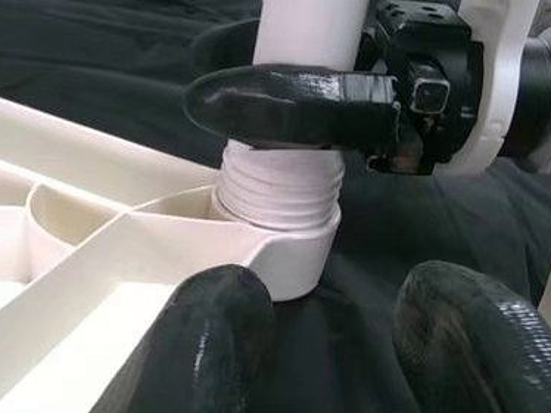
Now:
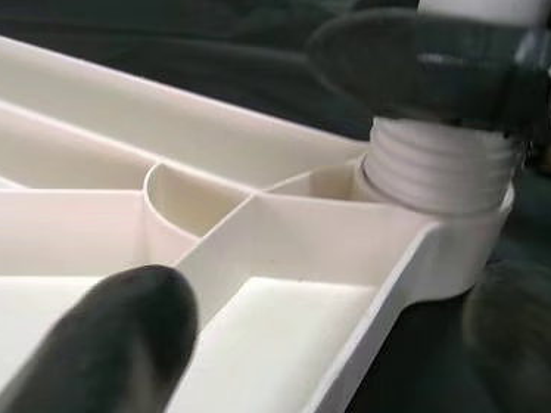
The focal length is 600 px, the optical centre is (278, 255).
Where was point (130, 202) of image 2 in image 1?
[13, 217]
